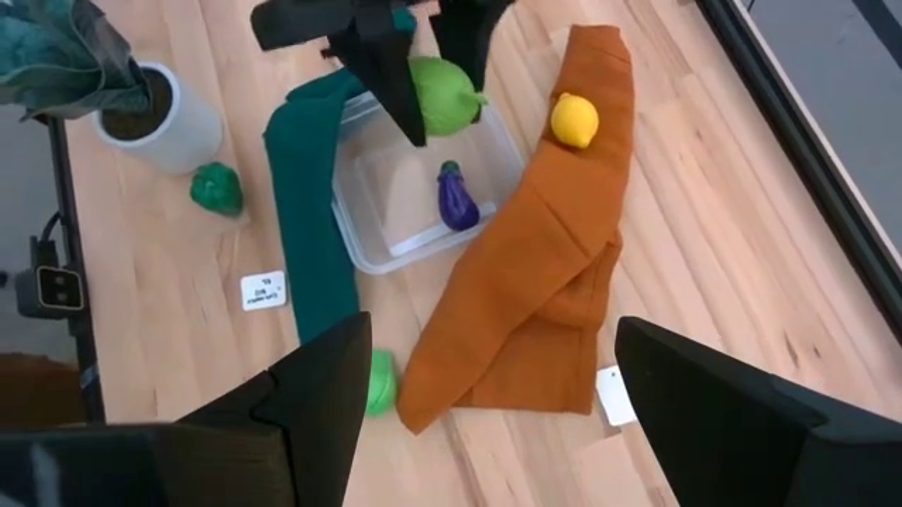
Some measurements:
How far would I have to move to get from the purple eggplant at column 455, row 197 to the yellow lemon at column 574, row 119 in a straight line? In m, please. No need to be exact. 0.14
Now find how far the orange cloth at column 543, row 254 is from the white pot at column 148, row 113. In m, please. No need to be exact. 0.41
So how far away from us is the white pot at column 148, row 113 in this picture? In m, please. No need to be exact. 0.45
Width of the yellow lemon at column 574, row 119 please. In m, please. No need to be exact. 0.05
